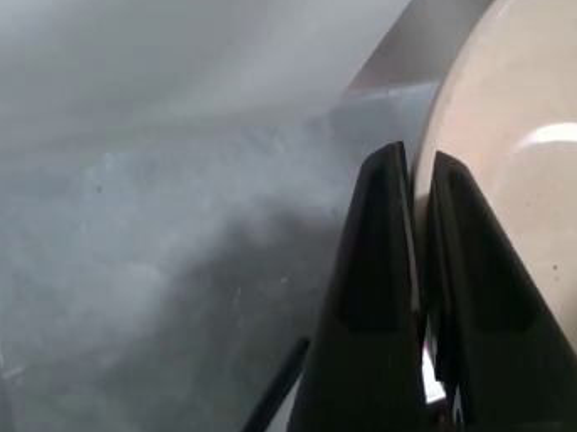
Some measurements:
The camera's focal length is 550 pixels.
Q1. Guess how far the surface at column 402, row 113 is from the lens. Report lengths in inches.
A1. 31.5 in.

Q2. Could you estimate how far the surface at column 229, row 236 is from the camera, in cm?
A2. 74.5 cm.

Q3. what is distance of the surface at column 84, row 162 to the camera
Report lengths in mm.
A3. 717 mm.

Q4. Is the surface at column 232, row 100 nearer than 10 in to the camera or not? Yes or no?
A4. No.

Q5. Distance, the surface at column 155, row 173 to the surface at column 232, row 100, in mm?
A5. 240 mm.

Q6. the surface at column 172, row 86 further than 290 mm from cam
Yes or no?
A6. Yes.

